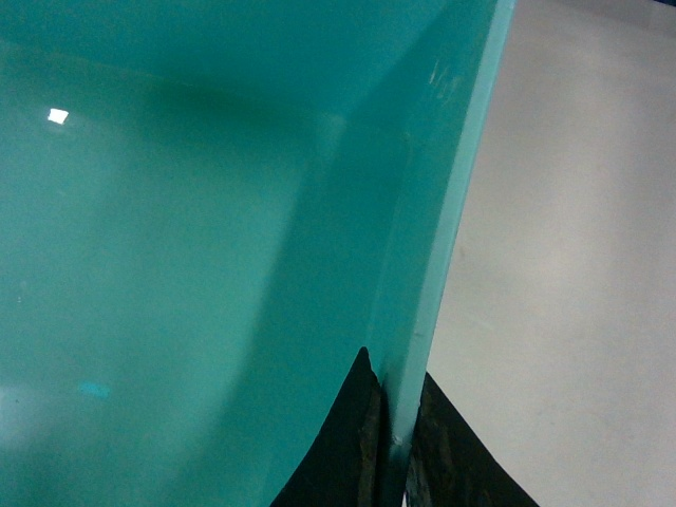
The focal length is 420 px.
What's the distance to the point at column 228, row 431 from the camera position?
It's roughly 16.7 centimeters from the lens.
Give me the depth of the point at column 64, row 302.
That's 17.2 centimeters.
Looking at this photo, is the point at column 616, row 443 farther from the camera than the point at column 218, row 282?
yes
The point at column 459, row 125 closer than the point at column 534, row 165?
yes
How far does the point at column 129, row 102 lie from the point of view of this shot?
Approximately 18.7 centimeters.
